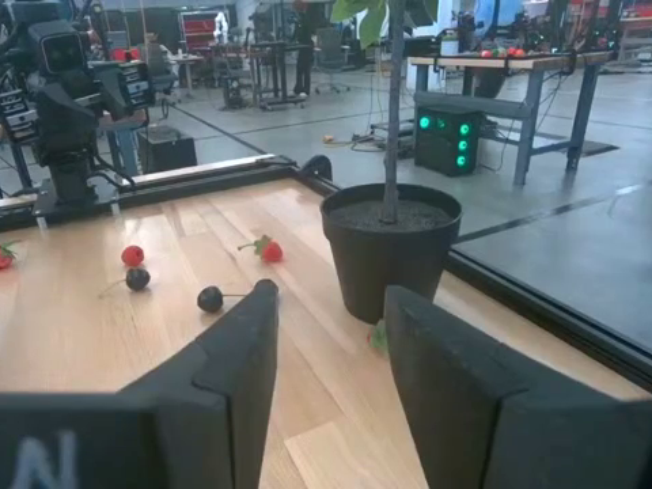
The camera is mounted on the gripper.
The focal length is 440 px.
> fingertips to the black pot at (385,257), forward component along the gripper's axis only? Measure in inches.
Estimated 8.9 inches.
> Does the end effector need a leftward or rightward shift to align with the black pot at (385,257)?
Hmm, right.
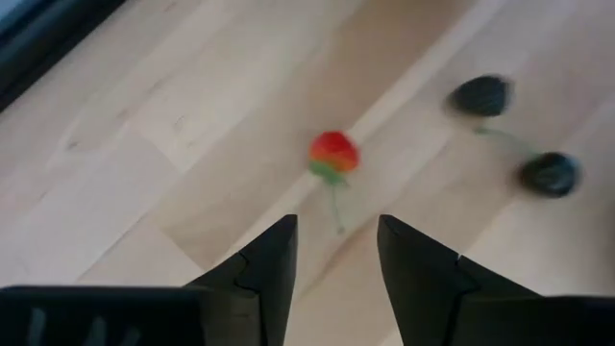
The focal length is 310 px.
> fingertips to the dark cherry at (550,174), forward component along the gripper's axis only? Measure in inches.
Estimated 2.1 inches.
> Does the end effector need a leftward or rightward shift to align with the dark cherry at (550,174)?
Hmm, right.
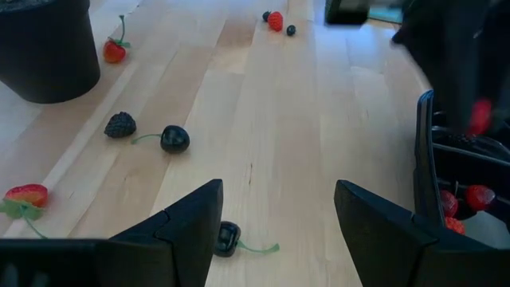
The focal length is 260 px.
> fingertips to the small strawberry at (449,200), forward component along the gripper's axis only? Measure in inches.
Estimated 3.6 inches.
> Does the end effector need a leftward or rightward shift to align with the small strawberry at (449,200)?
Hmm, right.
